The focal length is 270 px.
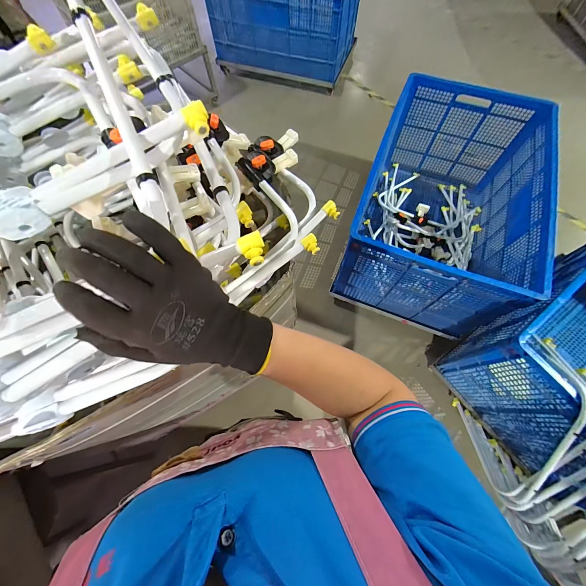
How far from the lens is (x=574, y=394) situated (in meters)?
0.753

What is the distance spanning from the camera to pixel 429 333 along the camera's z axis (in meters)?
1.521

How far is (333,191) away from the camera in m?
1.903

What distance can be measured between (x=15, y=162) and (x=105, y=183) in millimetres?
372

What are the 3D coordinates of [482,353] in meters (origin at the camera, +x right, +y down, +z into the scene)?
(0.713, 0.230, 1.017)

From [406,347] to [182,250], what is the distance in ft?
4.987

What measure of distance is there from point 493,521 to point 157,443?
48.84 inches

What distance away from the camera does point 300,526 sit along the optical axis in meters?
0.182

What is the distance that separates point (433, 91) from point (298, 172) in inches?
43.73

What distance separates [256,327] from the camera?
0.259m

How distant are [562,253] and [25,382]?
227.9 centimetres

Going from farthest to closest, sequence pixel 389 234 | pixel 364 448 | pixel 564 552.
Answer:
pixel 389 234 → pixel 564 552 → pixel 364 448

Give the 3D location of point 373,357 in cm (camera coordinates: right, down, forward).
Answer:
(45.5, 36.8, 153.1)

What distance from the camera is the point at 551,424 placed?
0.938m

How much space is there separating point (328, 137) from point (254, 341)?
8.788 feet

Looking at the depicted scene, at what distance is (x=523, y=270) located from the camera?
1034 mm

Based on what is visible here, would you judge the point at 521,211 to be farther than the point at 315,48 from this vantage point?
No

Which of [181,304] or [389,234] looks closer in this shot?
[181,304]

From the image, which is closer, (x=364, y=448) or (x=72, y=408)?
(x=364, y=448)

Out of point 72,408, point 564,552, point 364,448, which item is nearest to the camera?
point 364,448

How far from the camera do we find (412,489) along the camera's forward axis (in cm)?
21.1

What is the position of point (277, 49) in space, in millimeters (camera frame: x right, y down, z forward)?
(-130, -1991, 2207)

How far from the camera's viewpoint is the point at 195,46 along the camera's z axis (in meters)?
1.874
